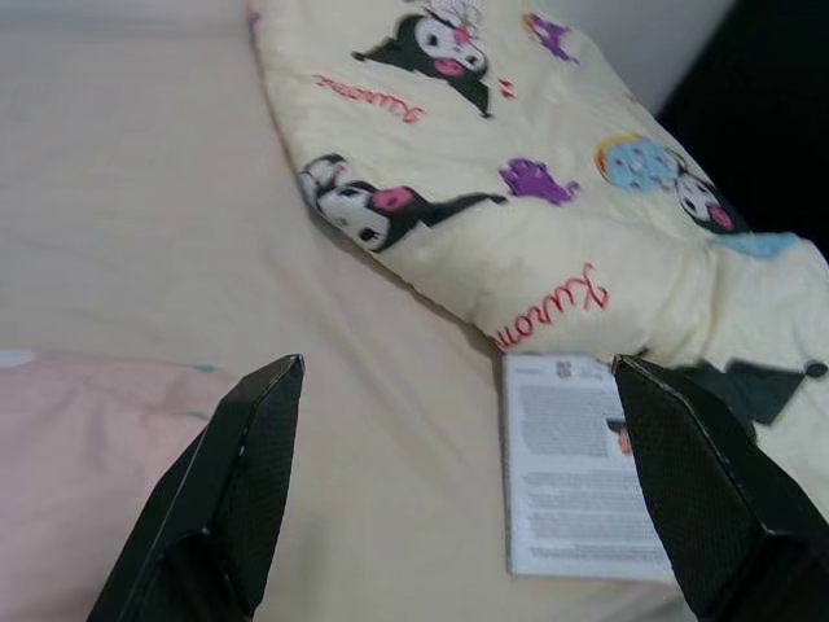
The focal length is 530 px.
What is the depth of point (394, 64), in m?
0.796
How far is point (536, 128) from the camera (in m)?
0.804
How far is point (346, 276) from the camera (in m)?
0.595
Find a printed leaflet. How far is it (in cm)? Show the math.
Location: (570, 465)
Edge pixels: (586, 356), (591, 577)
Size in pixels = sqrt((591 - 586)^2 + (577 - 356)^2) = 221 px
True size: about 20.5 cm
Depth = focal length * true size / size in pixels = 530 * 20.5 / 221 = 49.2 cm
